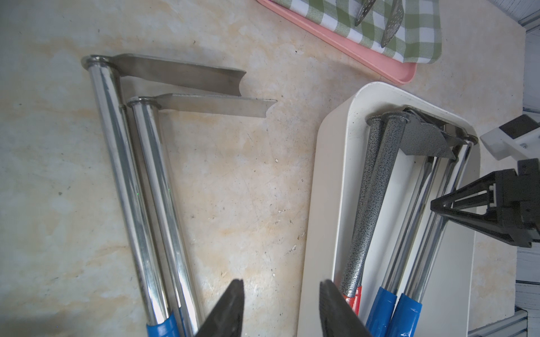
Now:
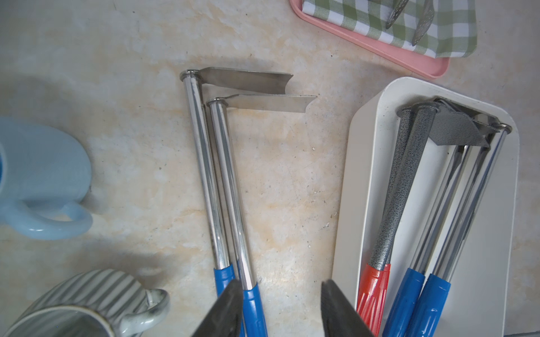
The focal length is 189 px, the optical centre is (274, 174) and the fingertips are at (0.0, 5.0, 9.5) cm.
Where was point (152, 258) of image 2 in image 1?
[51, 321]
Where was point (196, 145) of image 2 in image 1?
[112, 159]
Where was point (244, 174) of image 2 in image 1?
[188, 195]
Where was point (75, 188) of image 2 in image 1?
out of view
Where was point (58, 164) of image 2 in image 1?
out of view
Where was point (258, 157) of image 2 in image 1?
[207, 172]
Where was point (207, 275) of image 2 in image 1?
[140, 330]
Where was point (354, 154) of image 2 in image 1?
[322, 168]
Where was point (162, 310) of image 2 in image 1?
out of view
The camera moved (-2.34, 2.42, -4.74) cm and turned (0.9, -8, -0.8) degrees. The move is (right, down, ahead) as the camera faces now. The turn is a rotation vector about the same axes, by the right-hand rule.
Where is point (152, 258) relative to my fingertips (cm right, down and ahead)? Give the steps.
Match in image 1: (51, 321)
Lens distortion: small
Corrected for the turn = (51, 321) rotated by (-0.9, 8, 0.8) degrees = (102, 303)
Parallax in x = 102 - 152 = -50 px
Pixels from centre = 102 - 274 = -172 px
Depth = (focal length · move right - pixels from centre · move ahead) / parallax = (189 · (-2.34) - (-172) · (-4.74)) / (-50) = (-442.26 - 815.28) / (-50) = -1257.54 / (-50) = 25.2 cm
Right of the camera ≈ -16.3 cm
Down from the camera ≈ 10.6 cm
Offset = (right, down, depth) - fingertips = (-16.3, 10.6, 25.2) - (0.0, 5.0, 9.5) = (-16.3, 5.6, 15.7) cm
Between the fingers? no
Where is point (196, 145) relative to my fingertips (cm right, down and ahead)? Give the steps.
Match in image 1: (112, 159)
Lens distortion: small
Corrected for the turn = (112, 159) rotated by (-0.9, 8, 0.8) degrees = (153, 161)
Parallax in x = 153 - 196 = -43 px
Pixels from centre = 153 - 274 = -121 px
Depth = (focal length · move right - pixels from centre · move ahead) / parallax = (189 · (-2.34) - (-121) · (-4.74)) / (-43) = (-442.26 - 573.54) / (-43) = -1015.8 / (-43) = 23.6 cm
Right of the camera ≈ -9.8 cm
Down from the camera ≈ -3.4 cm
Offset = (right, down, depth) - fingertips = (-9.8, -3.4, 23.6) - (0.0, 5.0, 9.5) = (-9.8, -8.4, 14.1) cm
Between the fingers? no
